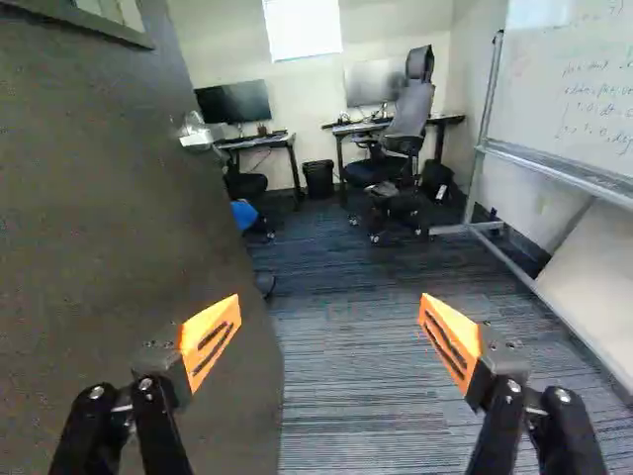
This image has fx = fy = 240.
What's the range from the camera to the office chair at (x=400, y=125), in feet?
5.7 ft
In this photo, does the whiteboard at (x=574, y=89) lie less than 1.2 ft from the point the shot was taken from?
No
Let me know the depth of the spot at pixel (x=321, y=104). Answer in feet.
8.4 ft
distance the office chair at (x=400, y=125) and the whiteboard at (x=574, y=89)
Answer in feet.
3.4 ft
Is the distance from the camera to the spot at pixel (x=563, y=341) greater than the distance to the bin at (x=318, y=177)?
No
Check whether the distance from the camera to the spot at pixel (x=531, y=128) is below 2 ft.
No
How far does the spot at pixel (x=340, y=188) lie from the point of view of this shot, in feet?
9.4 ft
Which one is closer to the lens, the spot at pixel (x=444, y=175) or the spot at pixel (x=461, y=449), in this image?
The spot at pixel (x=461, y=449)
